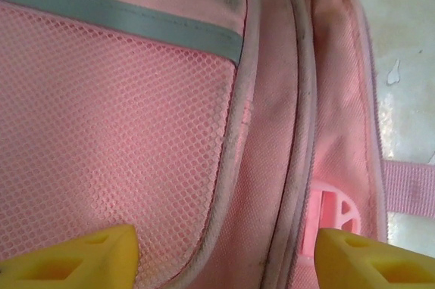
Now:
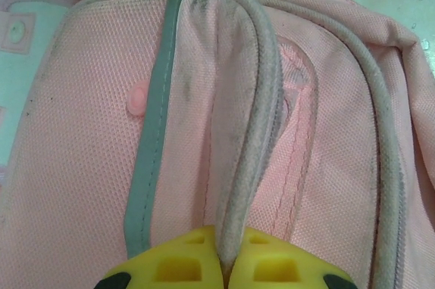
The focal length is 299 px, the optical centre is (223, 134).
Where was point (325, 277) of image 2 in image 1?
on the gripper
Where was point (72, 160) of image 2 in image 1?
out of view
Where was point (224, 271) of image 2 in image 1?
on the gripper
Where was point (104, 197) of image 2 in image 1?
out of view
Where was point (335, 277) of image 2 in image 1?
on the gripper
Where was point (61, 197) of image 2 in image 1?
out of view
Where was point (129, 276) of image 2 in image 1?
on the gripper
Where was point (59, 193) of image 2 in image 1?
out of view
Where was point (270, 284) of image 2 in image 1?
on the gripper
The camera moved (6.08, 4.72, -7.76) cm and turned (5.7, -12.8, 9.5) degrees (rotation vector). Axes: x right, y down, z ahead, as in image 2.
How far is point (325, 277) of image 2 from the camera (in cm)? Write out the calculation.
Same point in image 1: it moves with the camera, so can't triangulate
Estimated depth: about 6.3 cm
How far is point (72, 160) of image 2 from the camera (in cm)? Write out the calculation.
Same point in image 1: out of view, so can't triangulate
Estimated depth: about 12.7 cm
